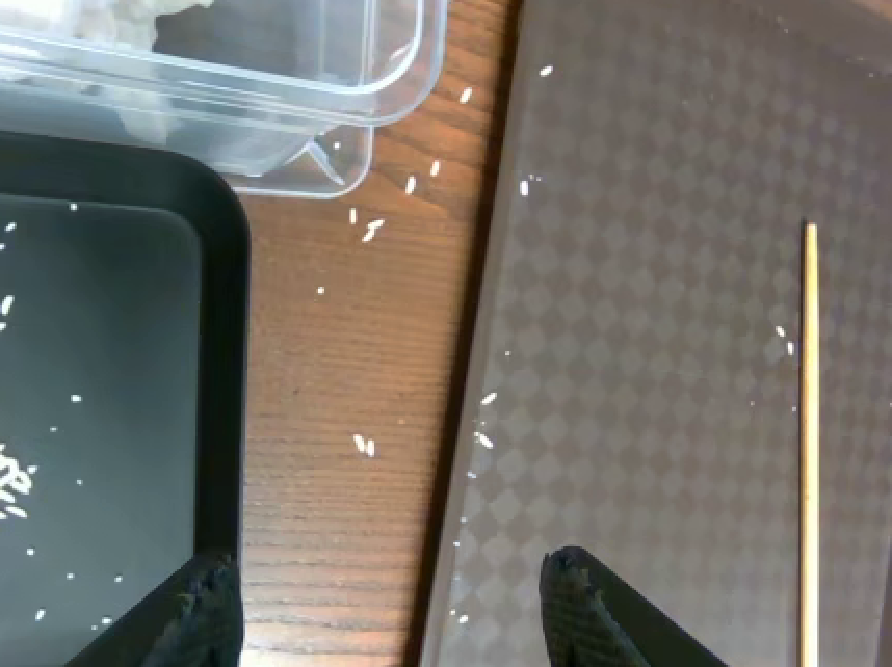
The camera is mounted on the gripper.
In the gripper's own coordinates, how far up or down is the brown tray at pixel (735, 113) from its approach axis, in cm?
up 3.0 cm

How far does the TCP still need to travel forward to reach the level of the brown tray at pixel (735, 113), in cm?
26.8 cm

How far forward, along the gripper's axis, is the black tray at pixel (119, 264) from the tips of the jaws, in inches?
5.6 in

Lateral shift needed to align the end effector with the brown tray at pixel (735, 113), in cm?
right 16.9 cm

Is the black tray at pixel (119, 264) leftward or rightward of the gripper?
left

